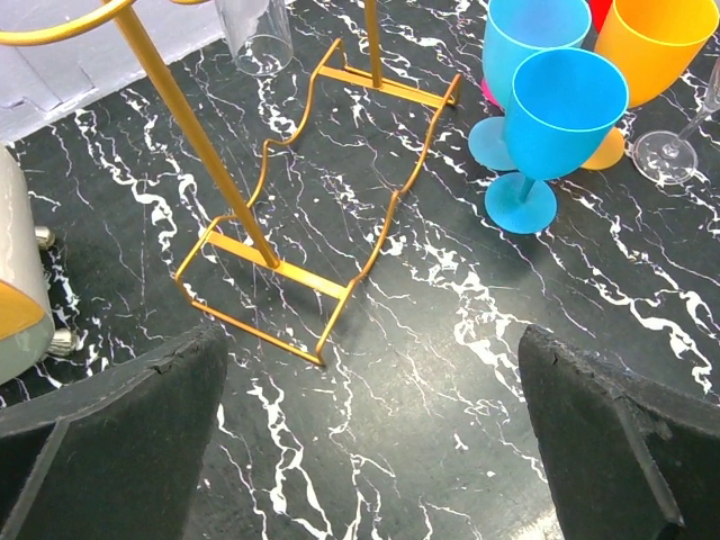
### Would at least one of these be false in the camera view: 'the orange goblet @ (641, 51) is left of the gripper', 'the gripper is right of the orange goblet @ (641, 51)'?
Yes

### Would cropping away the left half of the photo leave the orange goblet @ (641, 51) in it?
Yes

